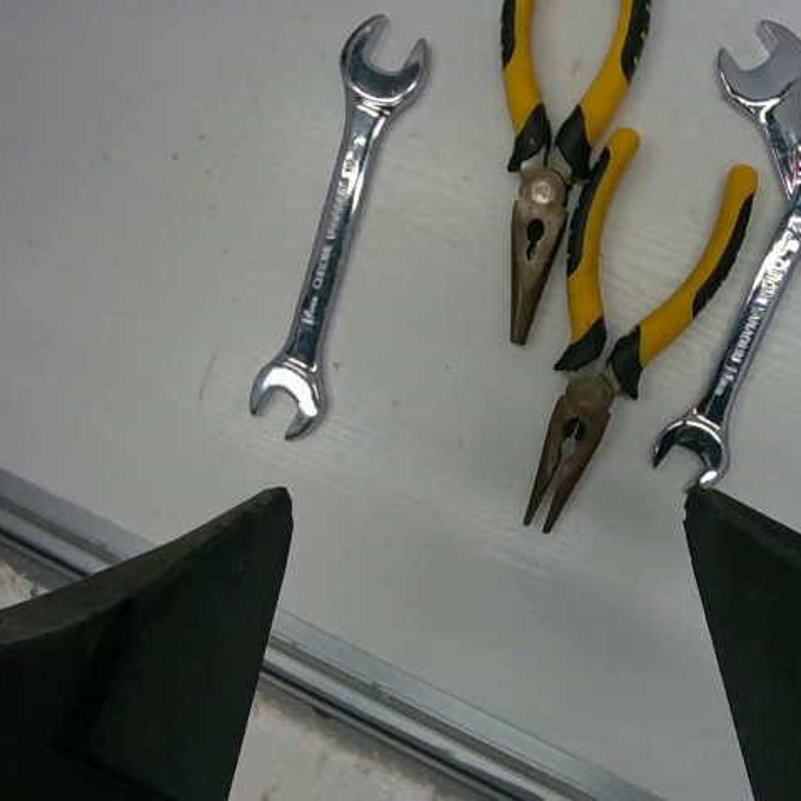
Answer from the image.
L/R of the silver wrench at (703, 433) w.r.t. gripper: right
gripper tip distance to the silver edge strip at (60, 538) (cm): 28
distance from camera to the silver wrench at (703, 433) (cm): 26
